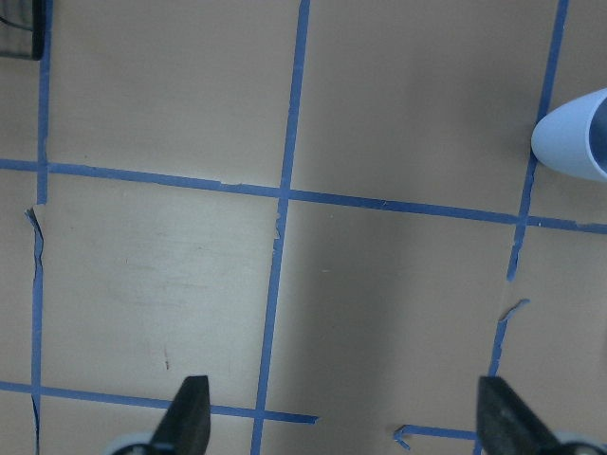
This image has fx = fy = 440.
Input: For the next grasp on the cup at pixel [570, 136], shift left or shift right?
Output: right
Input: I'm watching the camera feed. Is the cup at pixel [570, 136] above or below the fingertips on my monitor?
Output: above
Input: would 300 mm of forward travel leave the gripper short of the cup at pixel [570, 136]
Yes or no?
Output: no
